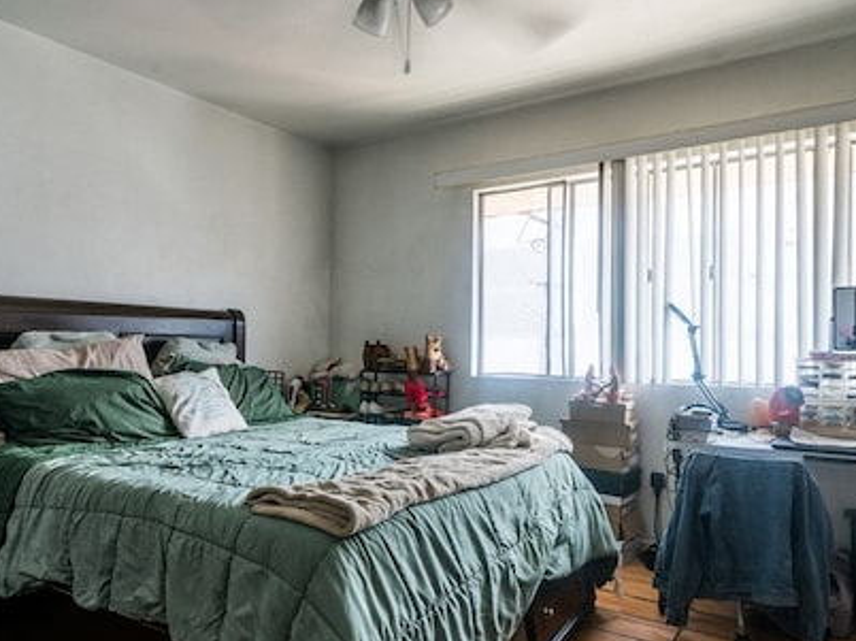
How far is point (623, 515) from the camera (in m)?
3.27
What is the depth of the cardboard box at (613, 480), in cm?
332.2
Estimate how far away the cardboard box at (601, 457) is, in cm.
333.0
